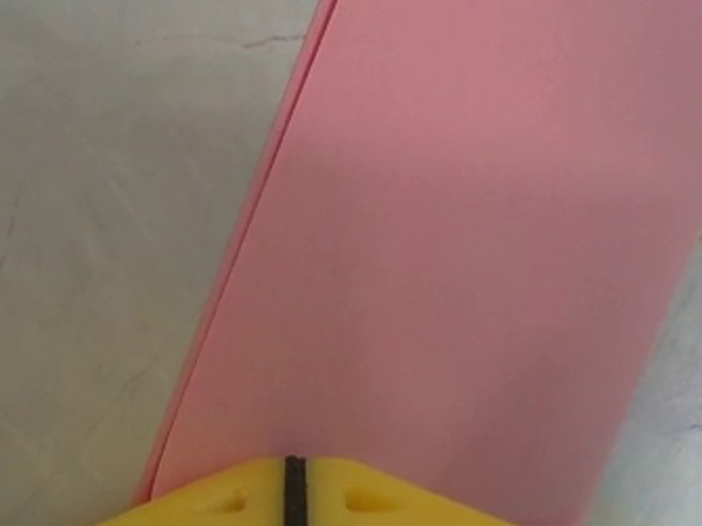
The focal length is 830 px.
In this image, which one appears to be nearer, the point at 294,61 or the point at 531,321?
the point at 294,61

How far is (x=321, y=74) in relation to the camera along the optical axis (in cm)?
8.2

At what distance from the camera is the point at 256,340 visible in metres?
0.09

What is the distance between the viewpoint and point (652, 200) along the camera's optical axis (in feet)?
0.46

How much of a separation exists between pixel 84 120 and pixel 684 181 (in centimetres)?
11.2

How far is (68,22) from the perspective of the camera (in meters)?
0.06

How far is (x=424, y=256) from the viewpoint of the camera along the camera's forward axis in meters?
0.10

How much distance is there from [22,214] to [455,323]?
0.06 metres

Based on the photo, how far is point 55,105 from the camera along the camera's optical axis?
0.06 meters

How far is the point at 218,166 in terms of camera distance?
7.6 cm

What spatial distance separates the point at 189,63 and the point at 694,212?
11.2cm

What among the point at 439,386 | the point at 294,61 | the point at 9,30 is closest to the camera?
the point at 9,30

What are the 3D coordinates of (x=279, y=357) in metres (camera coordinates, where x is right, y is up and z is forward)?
(-0.008, -0.010, 0.089)

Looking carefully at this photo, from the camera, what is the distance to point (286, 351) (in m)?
0.09

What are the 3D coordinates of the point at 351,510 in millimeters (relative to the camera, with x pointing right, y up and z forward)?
(0, -23, 80)

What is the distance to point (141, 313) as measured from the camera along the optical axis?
7.5cm

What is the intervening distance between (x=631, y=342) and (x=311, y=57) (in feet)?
0.30

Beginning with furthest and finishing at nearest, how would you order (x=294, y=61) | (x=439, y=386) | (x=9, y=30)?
(x=439, y=386) > (x=294, y=61) > (x=9, y=30)

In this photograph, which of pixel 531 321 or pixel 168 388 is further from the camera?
pixel 531 321

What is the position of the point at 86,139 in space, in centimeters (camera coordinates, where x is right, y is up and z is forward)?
(-2.2, 1.0, 6.6)

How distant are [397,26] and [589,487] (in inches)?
3.98

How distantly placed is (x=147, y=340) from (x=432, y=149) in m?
0.04

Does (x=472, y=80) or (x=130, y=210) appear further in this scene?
(x=472, y=80)
